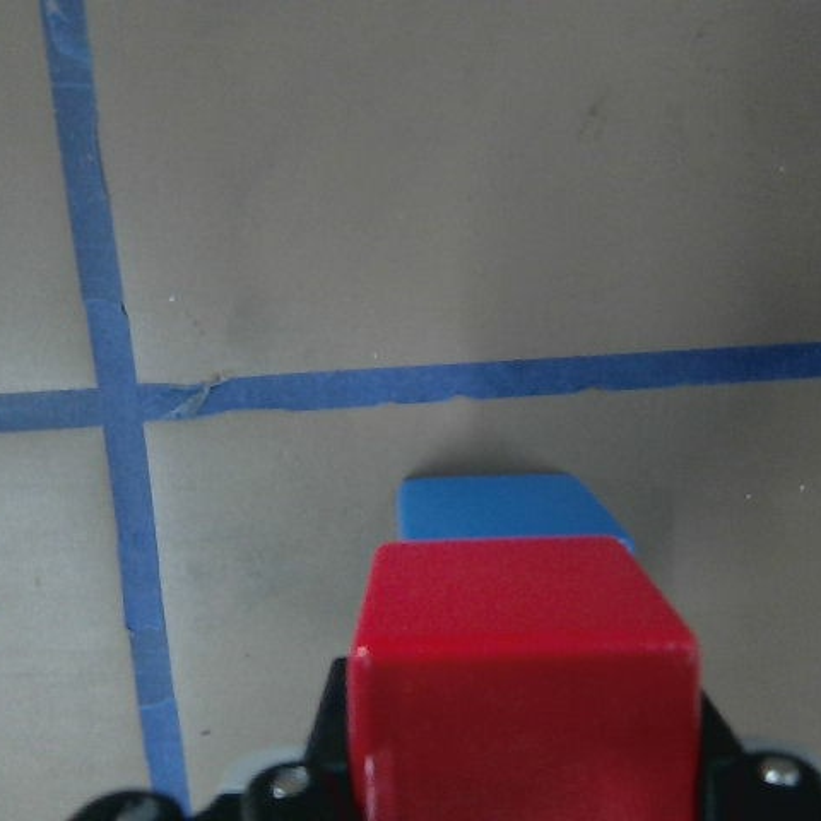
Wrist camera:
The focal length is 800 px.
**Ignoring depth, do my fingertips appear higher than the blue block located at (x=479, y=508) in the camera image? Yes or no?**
No.

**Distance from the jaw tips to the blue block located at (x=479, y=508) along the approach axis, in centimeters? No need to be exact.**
The along-axis distance from the fingertips to the blue block located at (x=479, y=508) works out to 3 centimeters.

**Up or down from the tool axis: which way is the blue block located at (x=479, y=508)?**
To aim directly at the blue block located at (x=479, y=508), the end effector must shift, in its own frame, up.

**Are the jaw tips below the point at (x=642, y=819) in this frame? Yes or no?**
No.

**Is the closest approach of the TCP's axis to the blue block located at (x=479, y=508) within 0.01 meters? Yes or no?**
No.

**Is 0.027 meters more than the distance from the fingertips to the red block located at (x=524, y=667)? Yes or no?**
No.

